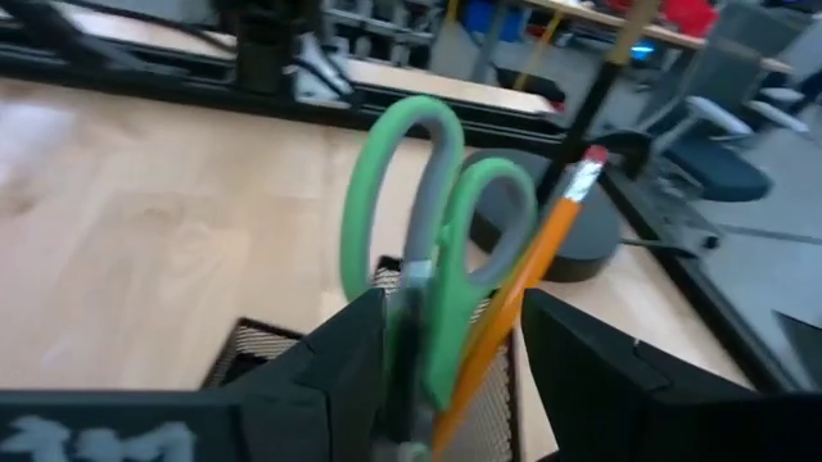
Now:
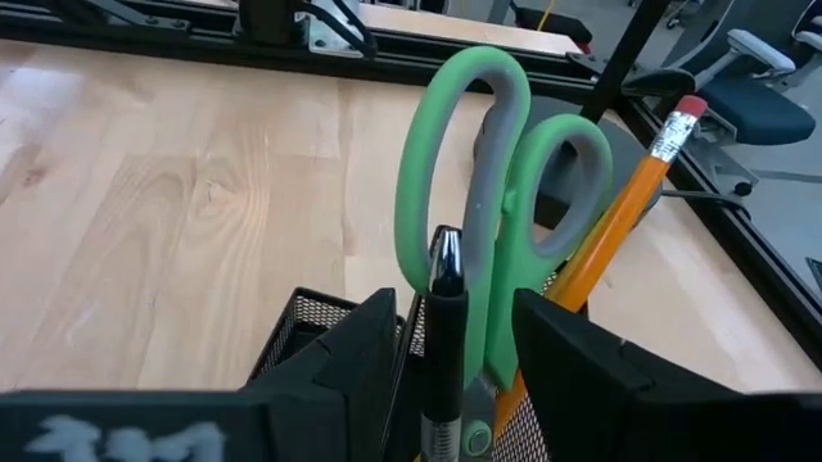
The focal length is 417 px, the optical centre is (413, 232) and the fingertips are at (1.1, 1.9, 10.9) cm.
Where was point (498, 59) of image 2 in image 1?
[436, 107]
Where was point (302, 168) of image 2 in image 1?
[286, 209]
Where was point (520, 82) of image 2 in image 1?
[453, 128]
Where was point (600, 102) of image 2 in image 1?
[563, 155]
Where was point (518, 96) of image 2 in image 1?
[451, 141]
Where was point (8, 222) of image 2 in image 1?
out of view
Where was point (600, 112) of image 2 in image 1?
[562, 165]
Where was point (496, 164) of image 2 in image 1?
[432, 201]
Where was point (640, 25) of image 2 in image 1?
[598, 87]
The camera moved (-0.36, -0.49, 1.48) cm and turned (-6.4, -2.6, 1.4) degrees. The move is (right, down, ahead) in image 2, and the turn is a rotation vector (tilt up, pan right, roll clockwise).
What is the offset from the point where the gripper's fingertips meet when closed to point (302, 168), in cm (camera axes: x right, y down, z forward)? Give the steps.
In image 1: (286, 209)
Lens distortion: small
Corrected for the turn = (286, 209) rotated by (6.4, 2.6, -1.4) degrees = (304, 165)
Shift in y = 165 - 168 = -3 px, too small to triangulate
Estimated depth ~ 29.3 cm
Right of the camera = (x - centre x) * depth / focal length = (302 - 413) * 29.3 / 417 = -7.8 cm
Down from the camera = (y - centre y) * depth / focal length = (168 - 232) * 29.3 / 417 = -4.5 cm
Offset = (right, down, depth) - fingertips = (-7.8, -4.5, 29.3) - (1.1, 1.9, 10.9) = (-8.9, -6.4, 18.4) cm
Would closing now pinch that exact spot? no
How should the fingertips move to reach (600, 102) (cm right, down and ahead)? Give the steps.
In image 1: (563, 155)
Lens distortion: small, but there's too little parallax to triangulate reliably
Estimated depth ~ 30.0 cm
Right of the camera ~ 13.6 cm
Down from the camera ~ -9.5 cm
Offset = (right, down, depth) - fingertips = (13.6, -9.5, 30.0) - (1.1, 1.9, 10.9) = (12.5, -11.4, 19.1) cm
Would closing now pinch that exact spot? no
